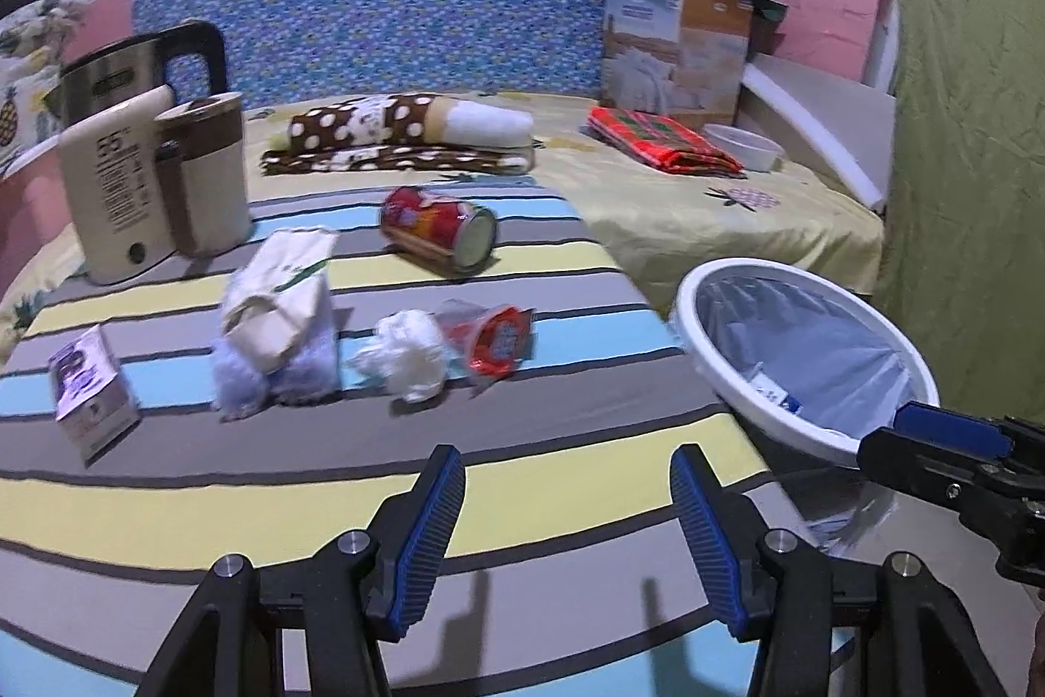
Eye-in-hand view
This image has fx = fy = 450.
Taking the top-left corner as the origin, which would have the minimum y pixel coordinate, the white tissue seen at (407,353) or the red can seen at (448,230)?
A: the red can B: the white tissue
A
Does a leftward nudge carry the small bowl seen at (760,154) away from the centre or toward the centre of the image?
A: away from the centre B: toward the centre
B
